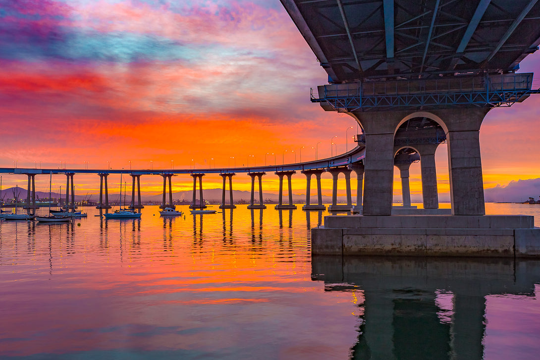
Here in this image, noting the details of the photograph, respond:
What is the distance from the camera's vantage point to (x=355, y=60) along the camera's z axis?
30.6 meters

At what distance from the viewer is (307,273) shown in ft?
79.7

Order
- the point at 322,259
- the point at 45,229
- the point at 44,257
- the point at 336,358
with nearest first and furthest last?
the point at 336,358 → the point at 322,259 → the point at 44,257 → the point at 45,229

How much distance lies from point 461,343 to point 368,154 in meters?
21.4

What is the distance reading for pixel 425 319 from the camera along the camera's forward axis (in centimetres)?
1422

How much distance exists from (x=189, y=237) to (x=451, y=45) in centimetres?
3819

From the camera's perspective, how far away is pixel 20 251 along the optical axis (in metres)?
39.5

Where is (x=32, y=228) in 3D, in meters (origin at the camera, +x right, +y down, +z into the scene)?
(-45.60, 9.44, 78.57)

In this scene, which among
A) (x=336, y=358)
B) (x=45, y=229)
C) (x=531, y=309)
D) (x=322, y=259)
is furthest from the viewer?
(x=45, y=229)

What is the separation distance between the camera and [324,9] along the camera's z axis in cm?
2404

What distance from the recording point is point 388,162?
102 ft

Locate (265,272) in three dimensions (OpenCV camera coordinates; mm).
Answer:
(-254, 5844, 25354)

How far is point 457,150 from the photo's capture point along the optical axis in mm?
30345

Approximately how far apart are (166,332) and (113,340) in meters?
1.63

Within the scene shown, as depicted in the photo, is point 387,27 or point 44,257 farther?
point 44,257

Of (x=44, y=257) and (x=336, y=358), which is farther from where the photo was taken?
(x=44, y=257)

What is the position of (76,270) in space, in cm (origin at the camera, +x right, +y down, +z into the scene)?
(-1289, 607, 2703)

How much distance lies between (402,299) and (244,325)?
294 inches

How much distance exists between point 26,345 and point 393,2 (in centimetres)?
2172

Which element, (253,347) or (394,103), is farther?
(394,103)

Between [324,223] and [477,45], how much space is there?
16.5m

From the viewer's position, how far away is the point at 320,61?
101ft

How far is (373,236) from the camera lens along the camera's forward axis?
2925cm
